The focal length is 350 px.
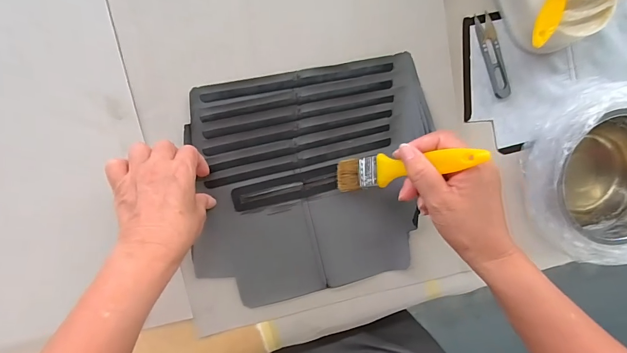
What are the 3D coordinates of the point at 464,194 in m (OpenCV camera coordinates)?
(0.127, 0.015, 0.295)

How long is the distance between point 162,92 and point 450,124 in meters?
0.339

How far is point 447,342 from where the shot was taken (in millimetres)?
1266

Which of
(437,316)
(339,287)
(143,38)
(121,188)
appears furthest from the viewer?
(437,316)

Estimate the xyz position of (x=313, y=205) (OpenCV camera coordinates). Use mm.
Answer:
(0, 35, 424)

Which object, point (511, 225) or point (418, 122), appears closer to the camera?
point (418, 122)

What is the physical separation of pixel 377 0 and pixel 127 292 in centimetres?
38.2

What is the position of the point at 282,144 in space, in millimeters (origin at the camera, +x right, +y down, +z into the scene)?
(-36, -37, 410)

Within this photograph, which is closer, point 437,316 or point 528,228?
point 528,228

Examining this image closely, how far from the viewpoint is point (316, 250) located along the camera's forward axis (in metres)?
0.430

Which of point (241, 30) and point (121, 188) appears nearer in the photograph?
point (121, 188)

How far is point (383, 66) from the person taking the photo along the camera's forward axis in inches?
16.38

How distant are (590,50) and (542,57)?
2.36 inches

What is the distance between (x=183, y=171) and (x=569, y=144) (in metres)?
0.400

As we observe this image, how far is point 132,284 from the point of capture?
26.7 centimetres

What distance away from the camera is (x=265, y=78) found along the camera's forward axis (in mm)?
408

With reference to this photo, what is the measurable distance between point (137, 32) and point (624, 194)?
0.591 m

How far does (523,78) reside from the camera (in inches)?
17.09

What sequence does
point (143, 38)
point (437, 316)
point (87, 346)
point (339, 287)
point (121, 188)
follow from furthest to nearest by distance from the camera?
1. point (437, 316)
2. point (339, 287)
3. point (143, 38)
4. point (121, 188)
5. point (87, 346)

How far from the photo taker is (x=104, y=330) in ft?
0.813

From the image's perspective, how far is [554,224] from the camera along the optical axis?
408 millimetres

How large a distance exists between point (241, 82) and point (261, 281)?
0.241 m

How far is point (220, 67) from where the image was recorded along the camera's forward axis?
0.400 m
